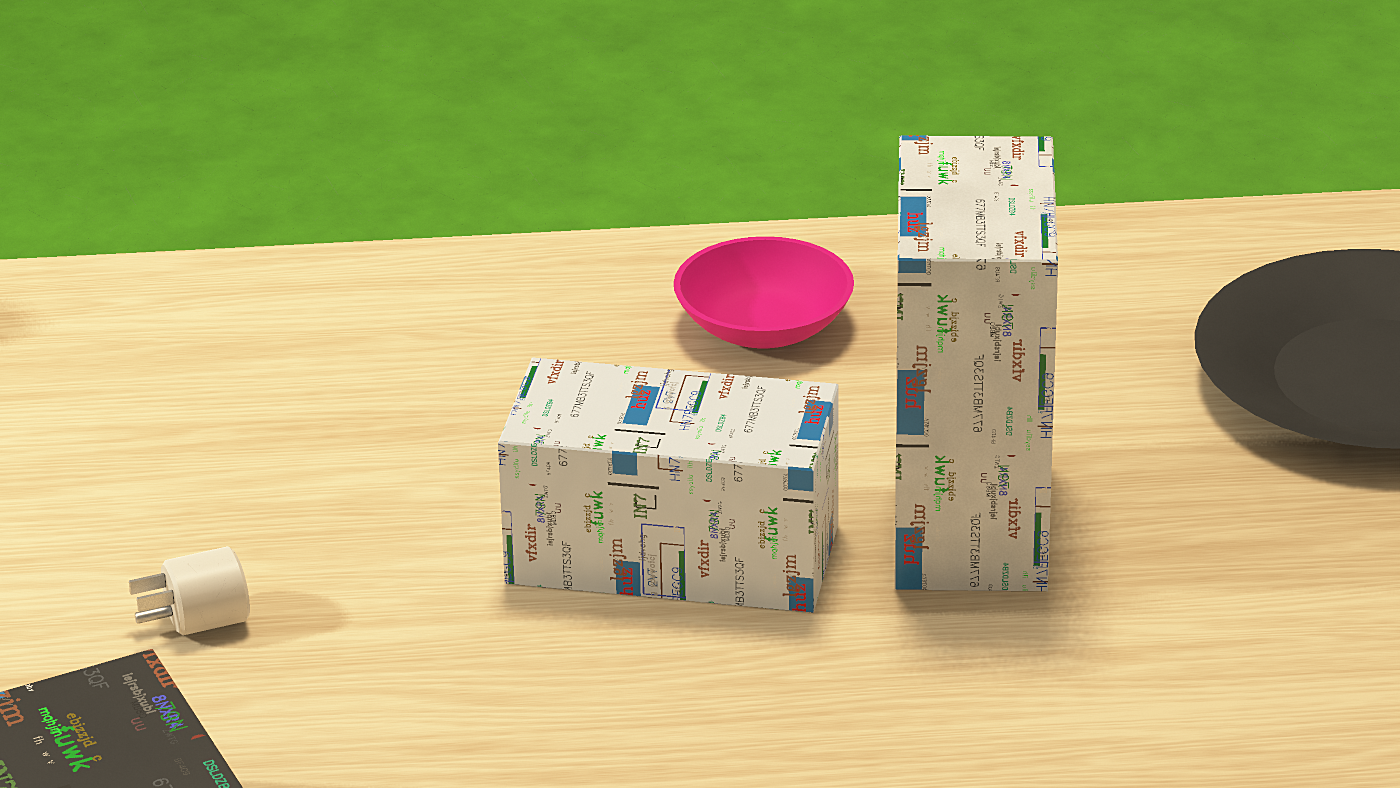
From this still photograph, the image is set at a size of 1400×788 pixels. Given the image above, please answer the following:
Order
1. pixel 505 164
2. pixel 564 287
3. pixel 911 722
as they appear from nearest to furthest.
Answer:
pixel 911 722
pixel 564 287
pixel 505 164

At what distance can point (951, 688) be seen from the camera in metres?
1.805

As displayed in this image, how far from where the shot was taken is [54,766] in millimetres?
1669

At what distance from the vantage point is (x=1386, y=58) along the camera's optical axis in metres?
3.966

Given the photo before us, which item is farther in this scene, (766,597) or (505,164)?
(505,164)

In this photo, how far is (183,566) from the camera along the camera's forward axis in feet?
6.016

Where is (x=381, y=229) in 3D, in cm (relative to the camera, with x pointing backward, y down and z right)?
(-374.8, -13.6, -26.4)

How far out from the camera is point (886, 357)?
2.011 m

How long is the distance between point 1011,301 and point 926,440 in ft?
0.242

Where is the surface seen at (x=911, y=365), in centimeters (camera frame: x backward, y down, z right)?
(-180.1, -1.1, 8.4)

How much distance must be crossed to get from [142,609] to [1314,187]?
6.902 ft

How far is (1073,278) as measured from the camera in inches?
81.30

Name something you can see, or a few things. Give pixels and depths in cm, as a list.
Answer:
- bowl (763, 290): 205.2 cm

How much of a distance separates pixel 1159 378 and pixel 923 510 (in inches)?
7.80

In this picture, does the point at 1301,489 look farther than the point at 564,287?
No

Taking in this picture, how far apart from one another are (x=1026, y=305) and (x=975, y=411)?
54 mm

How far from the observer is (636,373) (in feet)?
6.141

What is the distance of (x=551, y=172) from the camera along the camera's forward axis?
150.49 inches
